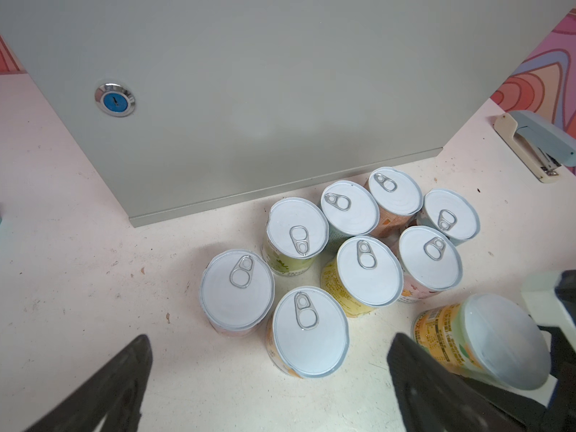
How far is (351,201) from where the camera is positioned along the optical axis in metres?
0.313

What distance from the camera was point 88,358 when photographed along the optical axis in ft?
0.767

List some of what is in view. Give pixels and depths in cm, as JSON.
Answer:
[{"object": "taller yellow-orange can", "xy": [445, 337], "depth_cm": 26.8}]

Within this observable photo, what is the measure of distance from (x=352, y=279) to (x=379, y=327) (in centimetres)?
8.8

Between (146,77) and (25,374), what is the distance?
0.288 meters

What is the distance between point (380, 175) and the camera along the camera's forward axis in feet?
1.138

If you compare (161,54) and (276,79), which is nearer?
(161,54)

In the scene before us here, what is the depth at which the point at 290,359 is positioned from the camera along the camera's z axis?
8.57 inches

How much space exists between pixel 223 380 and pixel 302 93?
286 millimetres

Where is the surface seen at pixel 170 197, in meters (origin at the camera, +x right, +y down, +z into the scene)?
(-0.146, -0.022, 0.288)

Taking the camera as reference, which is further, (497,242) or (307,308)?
(497,242)

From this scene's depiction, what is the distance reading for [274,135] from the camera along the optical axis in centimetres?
27.1

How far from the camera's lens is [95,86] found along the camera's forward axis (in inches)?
6.38

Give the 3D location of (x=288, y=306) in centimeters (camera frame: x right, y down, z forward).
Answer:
(0.0, 8.3, 23.9)

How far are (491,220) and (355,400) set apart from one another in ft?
1.175

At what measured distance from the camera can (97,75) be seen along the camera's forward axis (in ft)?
0.514

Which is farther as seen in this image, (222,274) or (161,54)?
(222,274)

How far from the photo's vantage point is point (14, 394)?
0.209 metres
